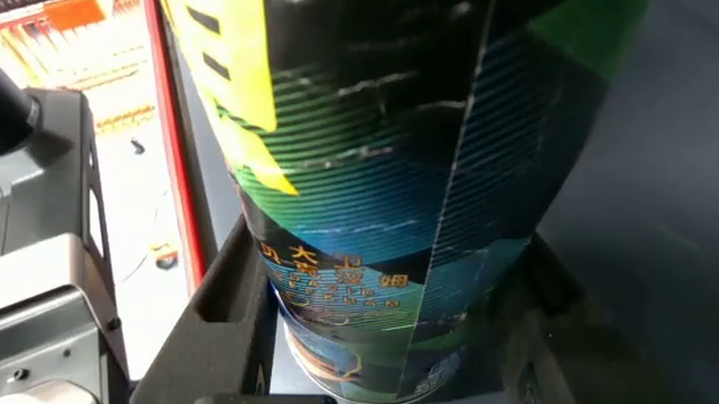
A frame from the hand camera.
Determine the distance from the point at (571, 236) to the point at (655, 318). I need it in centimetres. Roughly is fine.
4 cm
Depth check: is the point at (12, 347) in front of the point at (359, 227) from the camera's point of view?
No
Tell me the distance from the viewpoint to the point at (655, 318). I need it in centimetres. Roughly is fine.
16 cm
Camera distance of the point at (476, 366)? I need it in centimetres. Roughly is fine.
15 cm
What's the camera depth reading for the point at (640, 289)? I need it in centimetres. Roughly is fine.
16 cm
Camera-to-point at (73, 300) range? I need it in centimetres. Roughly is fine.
31 cm
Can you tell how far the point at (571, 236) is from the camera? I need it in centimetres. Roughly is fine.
18 cm
